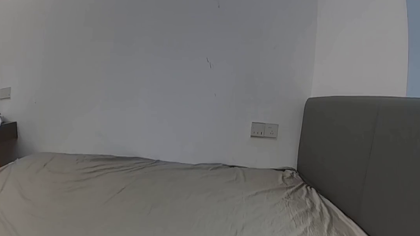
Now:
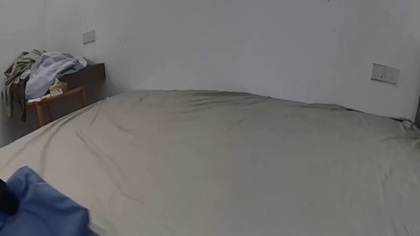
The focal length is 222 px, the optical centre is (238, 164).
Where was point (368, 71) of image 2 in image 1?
[247, 129]
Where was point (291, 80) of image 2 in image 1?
[176, 144]
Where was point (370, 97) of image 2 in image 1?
[250, 153]
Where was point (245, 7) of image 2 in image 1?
[137, 76]
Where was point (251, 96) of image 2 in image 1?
[141, 160]
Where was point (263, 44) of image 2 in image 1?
[151, 111]
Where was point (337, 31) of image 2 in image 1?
[217, 95]
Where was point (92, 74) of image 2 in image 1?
[6, 133]
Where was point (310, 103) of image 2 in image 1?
[194, 164]
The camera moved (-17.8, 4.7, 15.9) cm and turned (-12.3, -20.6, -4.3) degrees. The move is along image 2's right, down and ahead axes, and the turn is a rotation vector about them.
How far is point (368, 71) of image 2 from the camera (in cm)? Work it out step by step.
Same point in image 1: (247, 129)
Lens distortion: too large to triangulate
Depth by eye ≈ 104.9 cm
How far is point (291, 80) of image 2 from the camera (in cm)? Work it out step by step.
Same point in image 1: (176, 144)
Lens distortion: too large to triangulate
Depth by eye ≈ 120.2 cm
